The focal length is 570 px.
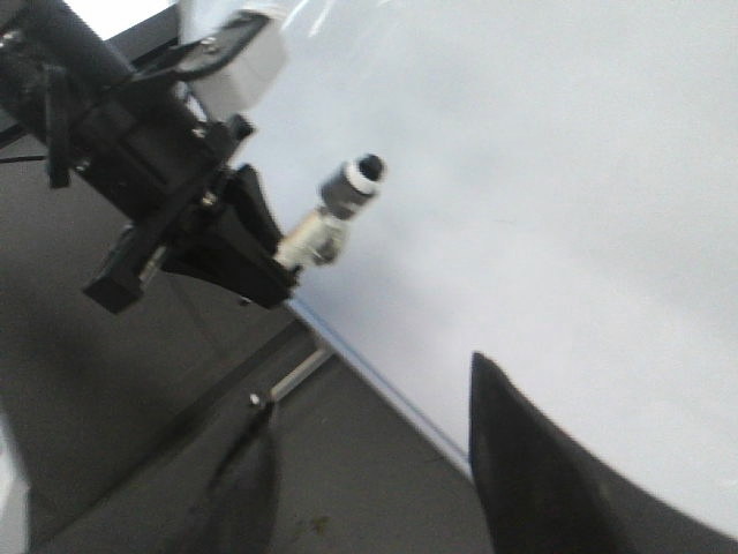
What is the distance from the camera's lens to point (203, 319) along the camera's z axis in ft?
3.626

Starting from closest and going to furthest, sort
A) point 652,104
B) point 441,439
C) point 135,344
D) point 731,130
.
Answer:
1. point 731,130
2. point 652,104
3. point 441,439
4. point 135,344

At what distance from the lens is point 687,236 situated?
0.320 meters

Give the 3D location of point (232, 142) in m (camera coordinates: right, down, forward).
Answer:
(-0.072, -0.065, 0.307)

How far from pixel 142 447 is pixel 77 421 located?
7.18 inches

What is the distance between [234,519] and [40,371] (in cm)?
101.7

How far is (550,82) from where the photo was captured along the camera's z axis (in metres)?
0.366

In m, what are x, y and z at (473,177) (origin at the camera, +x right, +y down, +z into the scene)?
(0.080, -0.064, 0.422)

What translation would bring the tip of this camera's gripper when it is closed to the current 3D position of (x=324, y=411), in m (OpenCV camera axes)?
(-0.092, 0.294, 1.142)

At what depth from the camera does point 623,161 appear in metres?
0.340

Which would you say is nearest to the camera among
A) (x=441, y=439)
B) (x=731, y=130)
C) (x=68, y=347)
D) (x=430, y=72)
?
(x=731, y=130)

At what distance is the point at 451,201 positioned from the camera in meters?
0.441

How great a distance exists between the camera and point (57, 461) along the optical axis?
1.049 metres

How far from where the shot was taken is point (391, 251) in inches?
19.71

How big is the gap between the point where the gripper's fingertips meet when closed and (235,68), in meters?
0.187

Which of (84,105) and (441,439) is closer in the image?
(84,105)

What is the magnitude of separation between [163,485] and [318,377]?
1258 millimetres

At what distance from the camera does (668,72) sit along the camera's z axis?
0.314 meters

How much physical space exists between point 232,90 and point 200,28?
1.557 feet

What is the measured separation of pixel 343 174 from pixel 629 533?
0.237 meters

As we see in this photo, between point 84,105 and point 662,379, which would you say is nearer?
point 84,105

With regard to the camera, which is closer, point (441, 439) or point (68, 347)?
point (441, 439)

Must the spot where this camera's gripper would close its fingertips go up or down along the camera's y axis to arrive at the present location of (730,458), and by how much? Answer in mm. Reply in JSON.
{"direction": "down", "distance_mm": 77}

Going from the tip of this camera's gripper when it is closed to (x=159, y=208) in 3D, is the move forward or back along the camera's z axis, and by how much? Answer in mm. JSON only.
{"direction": "forward", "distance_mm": 163}

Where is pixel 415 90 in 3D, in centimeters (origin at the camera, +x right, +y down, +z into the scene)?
(4.0, -13.6, 44.8)

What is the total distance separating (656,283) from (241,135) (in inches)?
10.03

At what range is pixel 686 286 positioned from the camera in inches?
12.77
